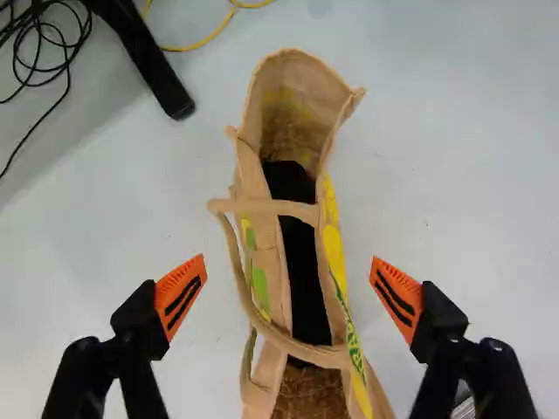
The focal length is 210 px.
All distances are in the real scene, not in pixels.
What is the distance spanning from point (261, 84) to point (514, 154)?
2.057ft

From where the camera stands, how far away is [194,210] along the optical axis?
1.688ft

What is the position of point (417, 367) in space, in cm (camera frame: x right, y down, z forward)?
(31.4, 36.2, 49.9)

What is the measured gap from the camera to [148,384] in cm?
8.5

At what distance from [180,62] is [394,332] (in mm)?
843

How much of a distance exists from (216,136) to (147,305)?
1.554 feet

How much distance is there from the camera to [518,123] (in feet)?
1.574

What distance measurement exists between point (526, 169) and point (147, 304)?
2.505 ft

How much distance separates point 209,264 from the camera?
0.515 meters

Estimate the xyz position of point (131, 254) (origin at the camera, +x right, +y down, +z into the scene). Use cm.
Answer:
(-39.5, 9.2, 52.3)

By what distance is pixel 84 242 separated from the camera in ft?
1.734

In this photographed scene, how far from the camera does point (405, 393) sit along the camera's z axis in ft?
1.637

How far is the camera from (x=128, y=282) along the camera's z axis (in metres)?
0.525

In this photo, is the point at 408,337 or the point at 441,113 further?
the point at 441,113

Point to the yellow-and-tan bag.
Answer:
(301, 253)

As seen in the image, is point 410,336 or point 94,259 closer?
point 410,336

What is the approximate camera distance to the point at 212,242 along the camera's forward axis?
0.514 metres
